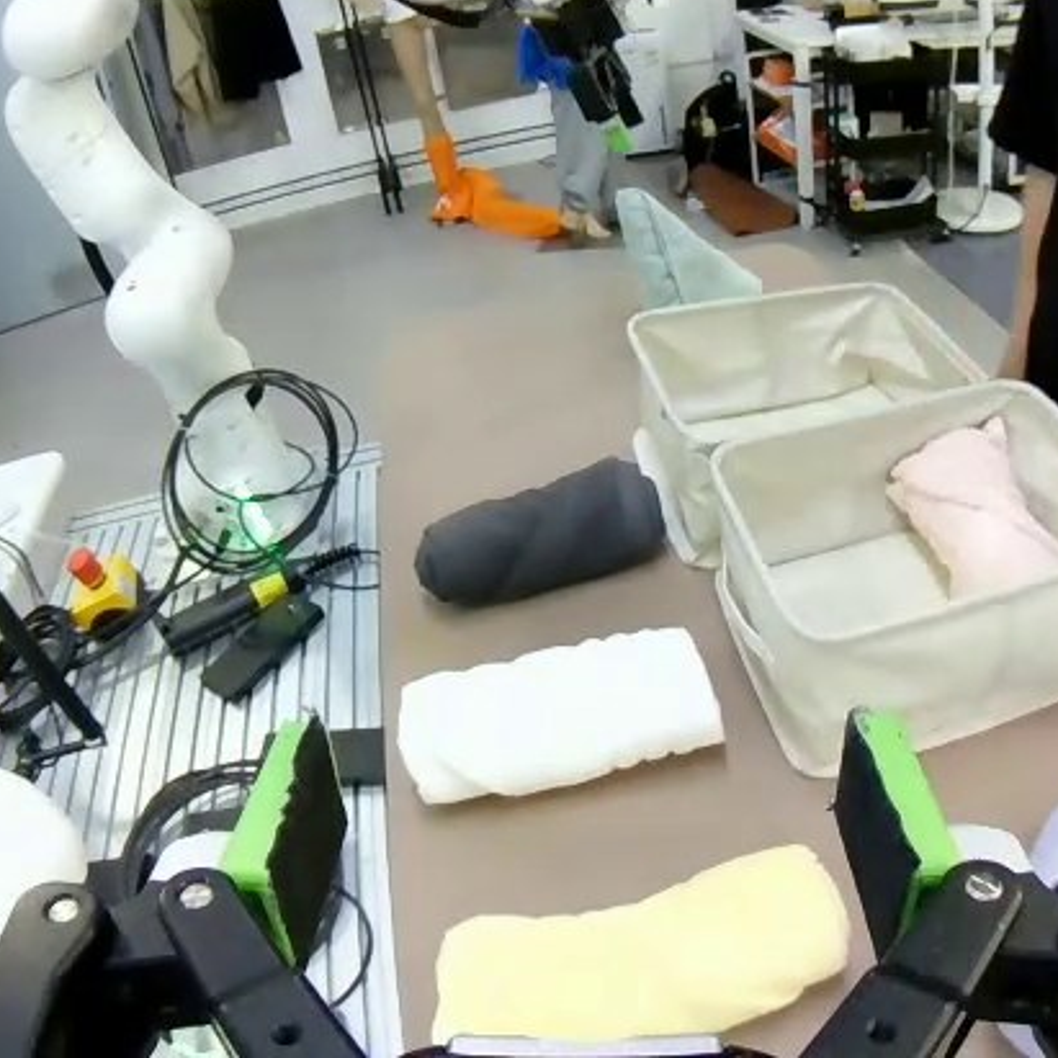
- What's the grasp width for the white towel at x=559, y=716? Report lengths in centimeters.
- 9 centimeters
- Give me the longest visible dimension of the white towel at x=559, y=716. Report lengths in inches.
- 8 inches
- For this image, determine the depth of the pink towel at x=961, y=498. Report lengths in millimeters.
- 690 millimeters
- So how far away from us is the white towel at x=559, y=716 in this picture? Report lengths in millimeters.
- 603 millimeters
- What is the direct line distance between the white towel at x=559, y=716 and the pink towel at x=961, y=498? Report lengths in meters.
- 0.35 meters
